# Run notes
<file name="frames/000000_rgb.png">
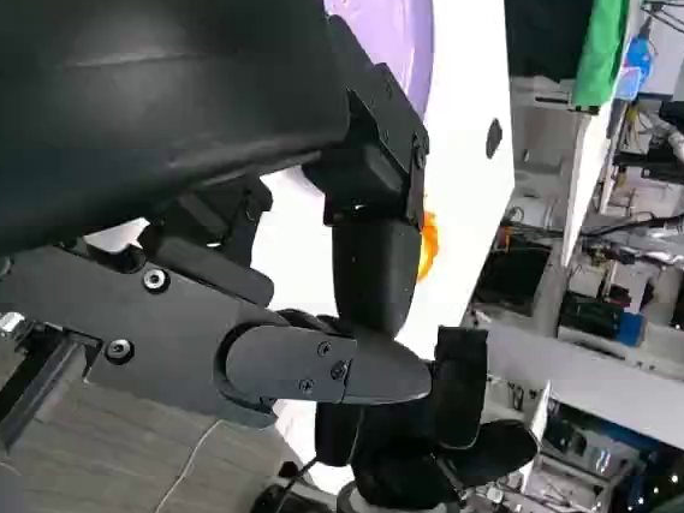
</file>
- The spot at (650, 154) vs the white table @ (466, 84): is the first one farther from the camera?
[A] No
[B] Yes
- B
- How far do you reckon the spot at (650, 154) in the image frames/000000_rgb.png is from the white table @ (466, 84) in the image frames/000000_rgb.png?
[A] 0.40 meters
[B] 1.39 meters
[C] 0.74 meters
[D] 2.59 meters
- D
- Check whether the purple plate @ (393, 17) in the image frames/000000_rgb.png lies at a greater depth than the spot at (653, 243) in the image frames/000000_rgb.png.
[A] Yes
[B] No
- B
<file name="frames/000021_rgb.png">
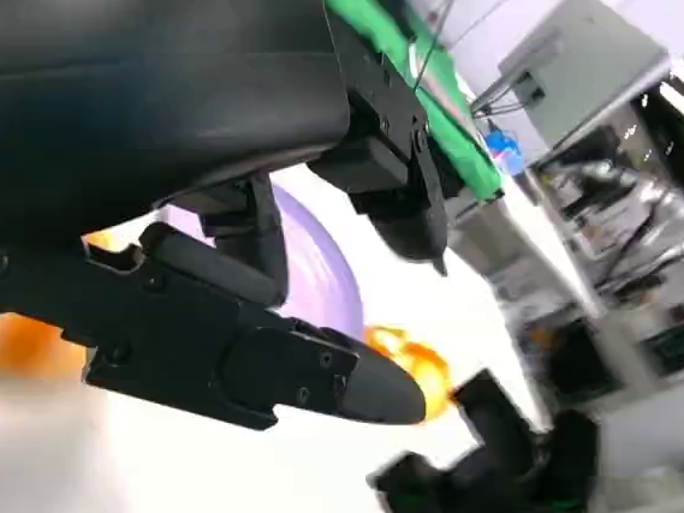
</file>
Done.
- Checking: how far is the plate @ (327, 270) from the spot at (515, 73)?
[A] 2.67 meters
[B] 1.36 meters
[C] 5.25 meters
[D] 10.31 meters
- B
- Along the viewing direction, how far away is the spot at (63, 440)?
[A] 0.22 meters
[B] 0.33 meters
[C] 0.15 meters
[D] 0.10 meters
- A
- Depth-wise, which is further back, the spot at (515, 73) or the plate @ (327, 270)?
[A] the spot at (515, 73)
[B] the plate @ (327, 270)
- A
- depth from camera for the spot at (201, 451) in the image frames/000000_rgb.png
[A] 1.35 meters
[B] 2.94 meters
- A
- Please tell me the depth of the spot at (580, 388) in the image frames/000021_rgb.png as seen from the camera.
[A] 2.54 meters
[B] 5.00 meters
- A
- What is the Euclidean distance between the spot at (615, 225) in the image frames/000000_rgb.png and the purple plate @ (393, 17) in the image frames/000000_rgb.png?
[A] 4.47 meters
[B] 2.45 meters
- B
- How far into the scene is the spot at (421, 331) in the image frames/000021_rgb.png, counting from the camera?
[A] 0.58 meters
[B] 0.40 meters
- A
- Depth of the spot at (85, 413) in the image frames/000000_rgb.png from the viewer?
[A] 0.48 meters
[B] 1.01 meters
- B
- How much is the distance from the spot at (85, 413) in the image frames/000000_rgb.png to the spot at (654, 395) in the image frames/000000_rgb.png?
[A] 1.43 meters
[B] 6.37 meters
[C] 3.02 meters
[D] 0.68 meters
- C
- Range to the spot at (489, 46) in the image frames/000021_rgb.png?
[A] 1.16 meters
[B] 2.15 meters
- B
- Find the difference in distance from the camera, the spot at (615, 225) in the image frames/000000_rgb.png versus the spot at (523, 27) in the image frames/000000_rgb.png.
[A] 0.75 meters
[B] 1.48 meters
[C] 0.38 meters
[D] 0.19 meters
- B
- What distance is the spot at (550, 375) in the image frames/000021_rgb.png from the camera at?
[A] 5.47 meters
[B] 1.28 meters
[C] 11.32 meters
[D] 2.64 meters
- D
